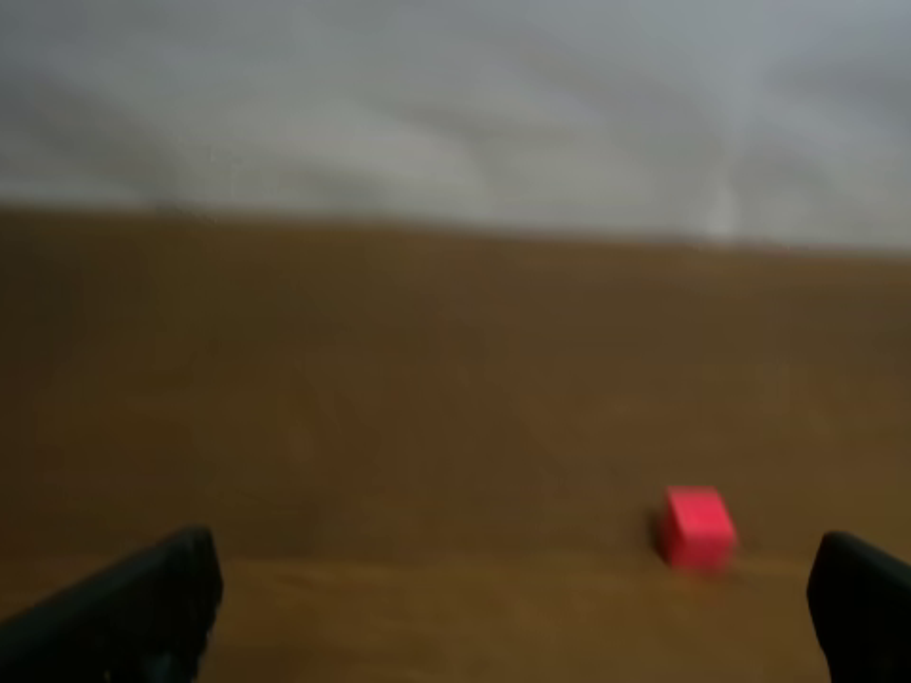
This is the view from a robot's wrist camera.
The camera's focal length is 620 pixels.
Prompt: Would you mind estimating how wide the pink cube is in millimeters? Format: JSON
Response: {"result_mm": 33}

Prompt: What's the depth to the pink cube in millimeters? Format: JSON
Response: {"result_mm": 294}

